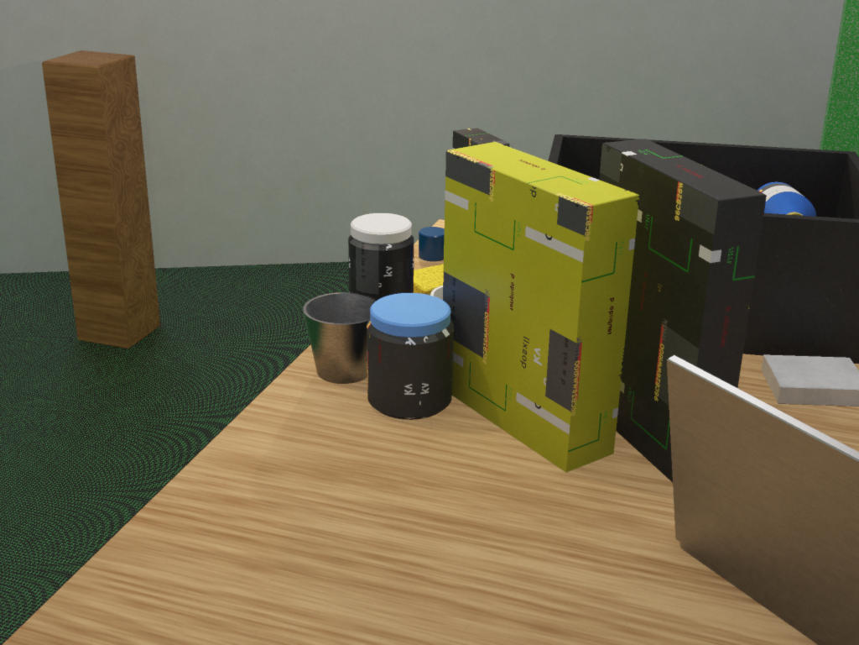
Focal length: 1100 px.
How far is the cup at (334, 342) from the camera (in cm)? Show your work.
Physical span ≈ 10.5 cm
Opposite edges: (330, 381), (341, 292)
Apparent span = sqrt((341 - 330)^2 + (381 - 292)^2) = 90 px
Distance from the camera = focal length * physical span / apparent span = 1100 * 10.5 / 90 = 128.3 cm
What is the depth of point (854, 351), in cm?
126.3
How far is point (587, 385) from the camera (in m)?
1.017
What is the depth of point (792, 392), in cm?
117.0
